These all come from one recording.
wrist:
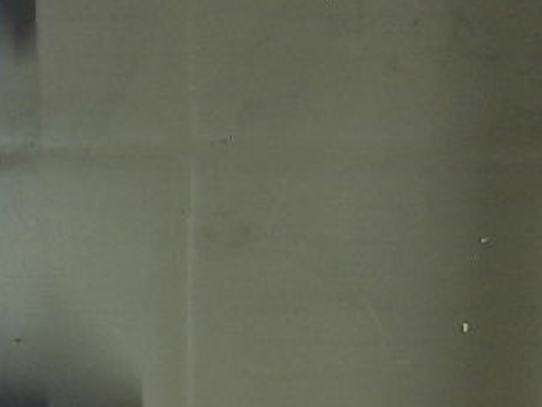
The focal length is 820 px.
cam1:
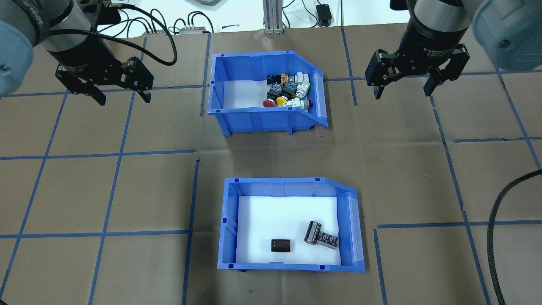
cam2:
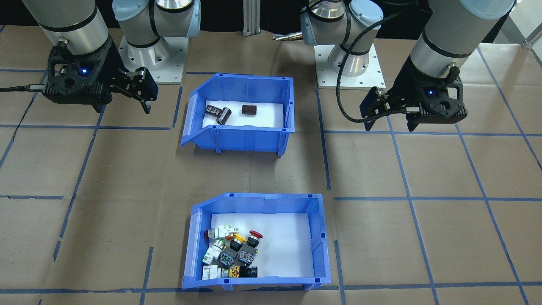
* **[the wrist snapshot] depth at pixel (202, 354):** 469 mm
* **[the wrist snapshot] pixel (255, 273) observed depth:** 467 mm
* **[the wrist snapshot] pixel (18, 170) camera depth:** 440 mm
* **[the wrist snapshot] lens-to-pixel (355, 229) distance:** 473 mm
